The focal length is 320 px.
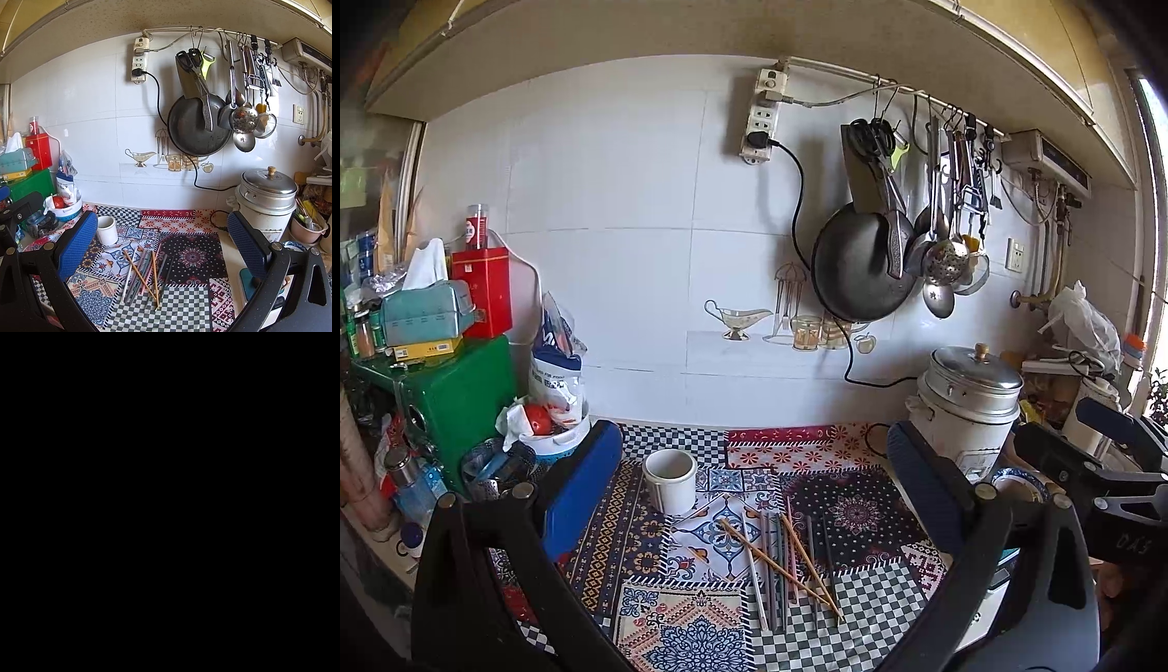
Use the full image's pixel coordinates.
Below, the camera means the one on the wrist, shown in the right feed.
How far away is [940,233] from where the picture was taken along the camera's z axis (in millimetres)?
523

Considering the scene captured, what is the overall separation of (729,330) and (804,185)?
326 mm

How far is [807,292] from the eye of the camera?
630mm

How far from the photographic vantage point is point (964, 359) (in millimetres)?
560

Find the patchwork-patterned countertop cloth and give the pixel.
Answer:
(681,631)

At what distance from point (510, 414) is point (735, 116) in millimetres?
711

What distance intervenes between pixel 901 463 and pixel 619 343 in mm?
626

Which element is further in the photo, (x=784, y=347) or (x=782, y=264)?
(x=784, y=347)

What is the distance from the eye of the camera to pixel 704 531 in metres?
0.46

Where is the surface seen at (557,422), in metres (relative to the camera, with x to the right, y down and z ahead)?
(-0.389, 0.176, 0.523)

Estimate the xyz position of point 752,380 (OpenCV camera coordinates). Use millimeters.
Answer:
(-6, 102, 676)

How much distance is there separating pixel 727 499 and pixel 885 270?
0.52 m

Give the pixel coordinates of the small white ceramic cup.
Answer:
[671,479]

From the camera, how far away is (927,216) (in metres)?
0.52

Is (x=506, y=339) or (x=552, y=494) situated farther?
(x=506, y=339)

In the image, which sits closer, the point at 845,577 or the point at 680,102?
the point at 845,577

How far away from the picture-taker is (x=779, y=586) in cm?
35.8

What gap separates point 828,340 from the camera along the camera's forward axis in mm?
666

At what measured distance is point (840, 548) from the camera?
1.417ft
